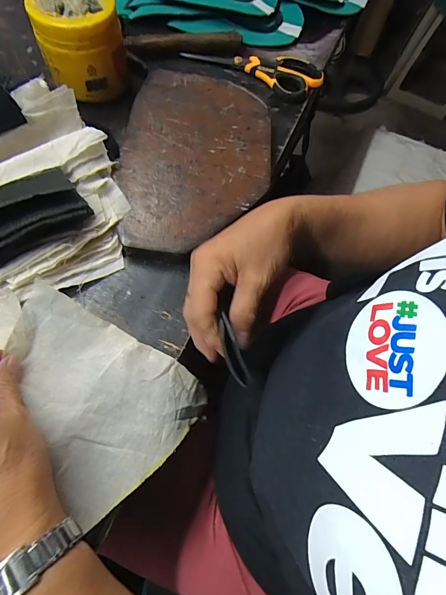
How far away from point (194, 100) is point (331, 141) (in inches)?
51.37

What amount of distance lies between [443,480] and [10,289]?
33.4cm

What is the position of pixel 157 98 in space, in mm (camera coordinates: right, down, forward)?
(-83, -251, 429)

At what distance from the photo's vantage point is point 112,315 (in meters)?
0.33

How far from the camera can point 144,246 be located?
345 millimetres

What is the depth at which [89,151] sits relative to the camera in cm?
35.7

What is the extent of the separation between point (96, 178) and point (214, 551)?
1.343 feet

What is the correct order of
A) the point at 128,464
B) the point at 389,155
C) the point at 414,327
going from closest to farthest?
1. the point at 414,327
2. the point at 128,464
3. the point at 389,155

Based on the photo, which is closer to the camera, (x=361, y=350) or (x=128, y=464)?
(x=361, y=350)

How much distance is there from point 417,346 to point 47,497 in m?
0.25

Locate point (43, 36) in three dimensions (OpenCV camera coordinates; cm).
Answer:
(-19.7, -28.6, 37.3)

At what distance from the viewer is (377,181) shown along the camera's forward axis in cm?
70.9

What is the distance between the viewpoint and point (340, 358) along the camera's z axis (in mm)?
233

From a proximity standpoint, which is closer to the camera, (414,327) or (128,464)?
(414,327)

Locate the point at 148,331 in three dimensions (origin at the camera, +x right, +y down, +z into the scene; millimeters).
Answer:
(-71, 32, 328)

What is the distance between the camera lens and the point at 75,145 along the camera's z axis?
35.3 cm

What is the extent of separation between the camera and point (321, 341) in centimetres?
26.1

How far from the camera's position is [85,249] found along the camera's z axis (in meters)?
0.34

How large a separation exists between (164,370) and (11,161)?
0.853 feet

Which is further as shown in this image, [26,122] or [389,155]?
[389,155]

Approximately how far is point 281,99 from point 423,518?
48.7cm

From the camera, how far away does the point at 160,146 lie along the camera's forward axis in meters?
0.40

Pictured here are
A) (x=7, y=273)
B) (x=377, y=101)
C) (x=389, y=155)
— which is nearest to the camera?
(x=7, y=273)
